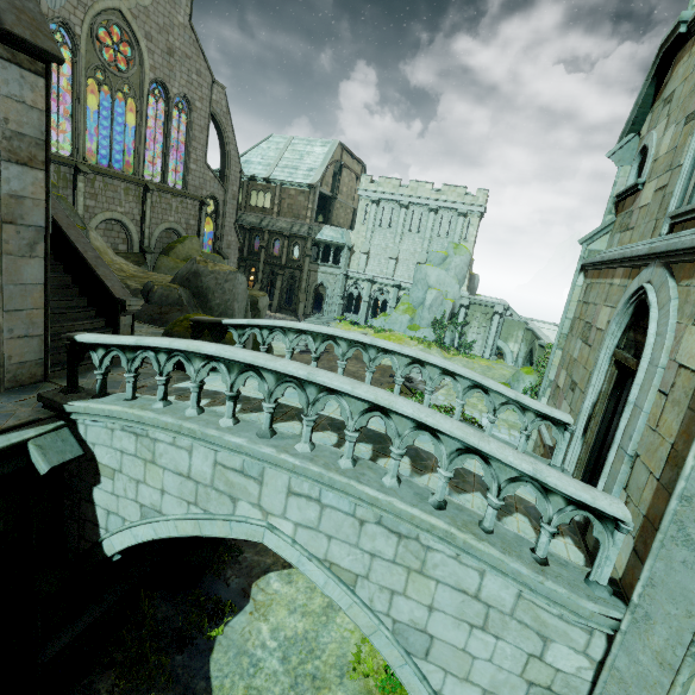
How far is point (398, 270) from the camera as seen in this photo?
4233 cm

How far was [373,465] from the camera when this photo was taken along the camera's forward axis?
5.62 m

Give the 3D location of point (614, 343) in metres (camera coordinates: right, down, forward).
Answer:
(4.78, -0.09, 6.64)

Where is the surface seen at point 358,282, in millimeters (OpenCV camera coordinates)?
(1385, -7675, 44190)

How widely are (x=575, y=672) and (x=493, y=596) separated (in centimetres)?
125

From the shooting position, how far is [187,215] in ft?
104

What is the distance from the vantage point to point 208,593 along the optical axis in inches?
429

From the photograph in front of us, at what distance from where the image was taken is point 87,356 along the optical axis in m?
9.21

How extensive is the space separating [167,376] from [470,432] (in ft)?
16.0

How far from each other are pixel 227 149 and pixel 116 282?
29.5m

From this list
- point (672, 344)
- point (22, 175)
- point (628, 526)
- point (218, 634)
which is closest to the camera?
point (628, 526)

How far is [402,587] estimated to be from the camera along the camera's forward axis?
17.4 feet

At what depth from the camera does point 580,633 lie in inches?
180

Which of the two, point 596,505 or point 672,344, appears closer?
point 596,505

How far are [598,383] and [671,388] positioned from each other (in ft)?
8.29

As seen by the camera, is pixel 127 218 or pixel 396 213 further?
pixel 396 213

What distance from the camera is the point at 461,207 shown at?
39.0 meters

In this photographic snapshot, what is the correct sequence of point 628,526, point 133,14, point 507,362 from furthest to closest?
point 507,362
point 133,14
point 628,526

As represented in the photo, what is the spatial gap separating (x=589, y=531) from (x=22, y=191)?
1101 centimetres

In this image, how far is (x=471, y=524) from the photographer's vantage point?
196 inches

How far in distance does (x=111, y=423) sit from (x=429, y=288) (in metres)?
35.5

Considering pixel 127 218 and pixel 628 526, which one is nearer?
pixel 628 526

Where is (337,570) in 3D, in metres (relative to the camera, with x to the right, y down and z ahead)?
(-0.14, 3.21, 5.61)
